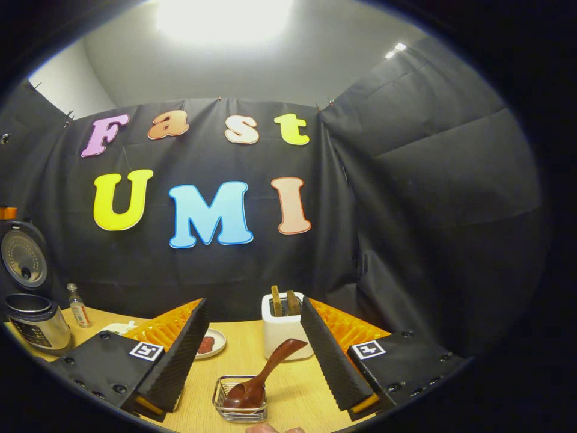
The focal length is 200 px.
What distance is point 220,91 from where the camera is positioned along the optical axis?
1028 mm

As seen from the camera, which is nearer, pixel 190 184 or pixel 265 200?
pixel 190 184

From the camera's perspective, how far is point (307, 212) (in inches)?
37.18

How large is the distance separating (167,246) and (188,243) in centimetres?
9.2

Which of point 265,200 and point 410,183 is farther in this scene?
point 265,200

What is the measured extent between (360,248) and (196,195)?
0.796 m

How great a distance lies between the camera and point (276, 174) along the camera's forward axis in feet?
3.075

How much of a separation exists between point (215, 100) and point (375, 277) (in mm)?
1381

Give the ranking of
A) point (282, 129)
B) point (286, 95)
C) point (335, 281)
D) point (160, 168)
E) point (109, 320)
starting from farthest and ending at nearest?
point (286, 95) → point (282, 129) → point (335, 281) → point (160, 168) → point (109, 320)

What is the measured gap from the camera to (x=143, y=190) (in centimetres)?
64.1

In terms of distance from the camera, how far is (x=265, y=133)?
0.984 meters

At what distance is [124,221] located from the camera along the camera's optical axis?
1.892 feet

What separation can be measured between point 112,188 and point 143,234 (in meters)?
0.297

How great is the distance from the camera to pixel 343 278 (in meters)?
0.849

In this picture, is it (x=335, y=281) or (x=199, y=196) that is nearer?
(x=199, y=196)

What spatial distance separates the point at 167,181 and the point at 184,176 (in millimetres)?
82

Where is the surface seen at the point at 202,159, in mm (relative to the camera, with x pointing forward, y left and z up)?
(802, 392, 312)

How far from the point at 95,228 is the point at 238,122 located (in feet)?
3.165

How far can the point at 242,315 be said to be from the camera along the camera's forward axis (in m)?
0.708

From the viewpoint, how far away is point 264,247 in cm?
81.9

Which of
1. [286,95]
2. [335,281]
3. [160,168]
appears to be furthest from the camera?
[286,95]

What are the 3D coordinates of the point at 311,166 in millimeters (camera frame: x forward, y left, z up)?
(1032, -132, 314)

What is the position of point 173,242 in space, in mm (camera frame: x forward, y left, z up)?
(668, 460, -117)
